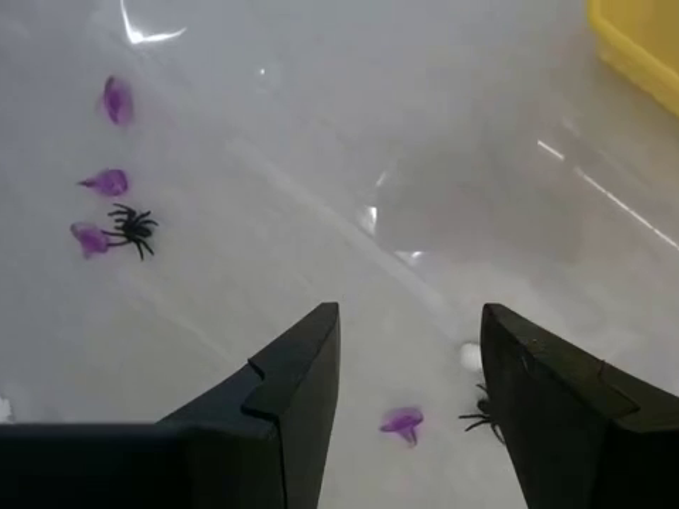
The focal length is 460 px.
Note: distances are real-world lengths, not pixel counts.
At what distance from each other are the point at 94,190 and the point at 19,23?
98 mm

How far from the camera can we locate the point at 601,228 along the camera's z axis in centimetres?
20.2

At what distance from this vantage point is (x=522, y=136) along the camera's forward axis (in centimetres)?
20.5

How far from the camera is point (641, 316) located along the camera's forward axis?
204 mm

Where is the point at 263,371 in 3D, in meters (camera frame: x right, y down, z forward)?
(-0.012, 0.018, 0.073)

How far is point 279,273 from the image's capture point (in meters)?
0.25

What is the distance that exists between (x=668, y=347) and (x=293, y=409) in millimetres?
214

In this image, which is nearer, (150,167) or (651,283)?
(651,283)

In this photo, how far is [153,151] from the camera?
259 mm

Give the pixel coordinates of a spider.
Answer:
(484, 414)

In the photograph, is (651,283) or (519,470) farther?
(651,283)

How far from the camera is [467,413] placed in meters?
0.23

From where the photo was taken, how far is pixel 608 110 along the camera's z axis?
0.634 ft

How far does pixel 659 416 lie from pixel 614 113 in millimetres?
178

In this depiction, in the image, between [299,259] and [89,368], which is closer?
[299,259]

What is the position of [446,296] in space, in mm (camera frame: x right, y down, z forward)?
(54, 21, 228)

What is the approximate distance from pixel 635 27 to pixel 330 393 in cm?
19.9

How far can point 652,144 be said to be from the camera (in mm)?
191
